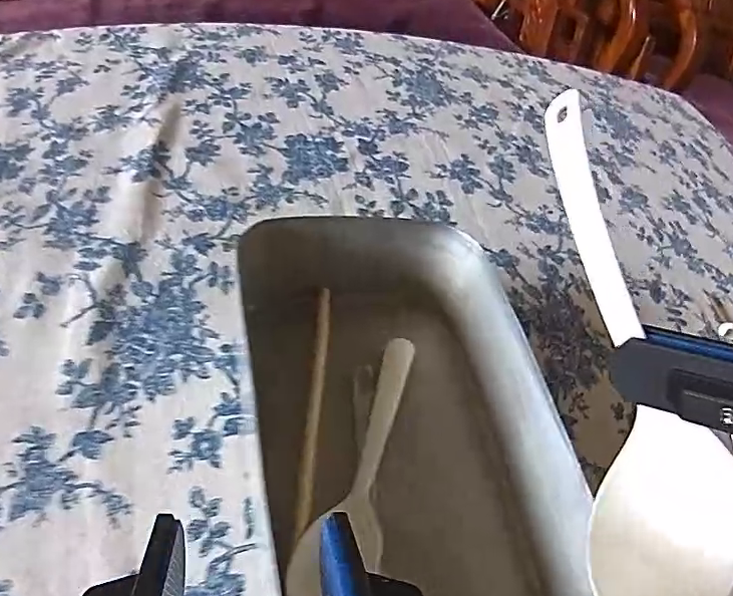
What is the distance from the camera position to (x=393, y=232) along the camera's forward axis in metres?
0.311

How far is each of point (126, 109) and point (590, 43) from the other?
77.6 centimetres

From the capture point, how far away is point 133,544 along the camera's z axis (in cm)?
21.6

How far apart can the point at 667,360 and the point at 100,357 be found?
0.244 m

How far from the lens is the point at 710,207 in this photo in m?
0.544

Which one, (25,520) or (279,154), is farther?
(279,154)

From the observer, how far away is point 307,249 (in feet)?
1.006

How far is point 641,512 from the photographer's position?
0.539 ft

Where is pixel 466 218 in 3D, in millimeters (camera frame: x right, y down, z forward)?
(70, -55, 421)

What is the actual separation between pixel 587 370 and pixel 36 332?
0.302 meters

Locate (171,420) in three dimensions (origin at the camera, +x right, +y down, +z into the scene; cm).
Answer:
(-8.7, 5.5, 26.2)

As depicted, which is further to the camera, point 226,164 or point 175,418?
point 226,164

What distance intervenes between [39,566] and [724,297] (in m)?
0.490

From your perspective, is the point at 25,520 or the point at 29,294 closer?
the point at 25,520

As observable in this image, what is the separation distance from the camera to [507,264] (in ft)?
1.293

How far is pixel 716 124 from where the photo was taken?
0.996m

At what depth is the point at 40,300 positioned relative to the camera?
296 mm
